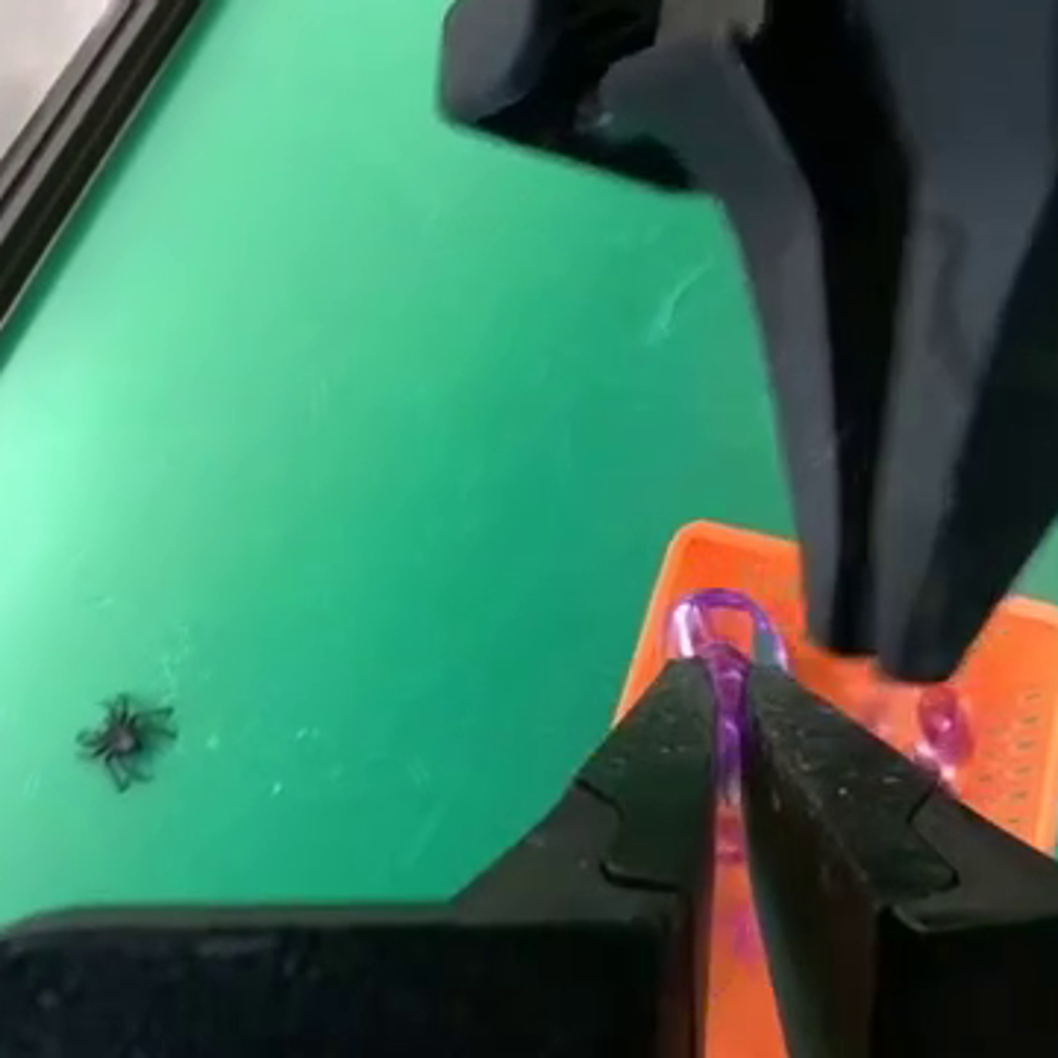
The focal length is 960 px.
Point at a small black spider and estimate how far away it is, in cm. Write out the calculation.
Location: (119, 745)
Edge pixels: (105, 766), (151, 709)
Span in the image = √((151 - 105)² + (766 - 709)²) = 73 px
Physical span ≈ 2.4 cm
Depth = focal length × physical span / span in the image = 960 × 2.4 / 73 = 31.6 cm
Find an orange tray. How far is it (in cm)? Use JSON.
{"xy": [1021, 674], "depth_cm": 26.8}
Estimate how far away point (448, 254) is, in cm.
38.5
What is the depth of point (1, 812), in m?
0.319
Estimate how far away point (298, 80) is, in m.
0.429
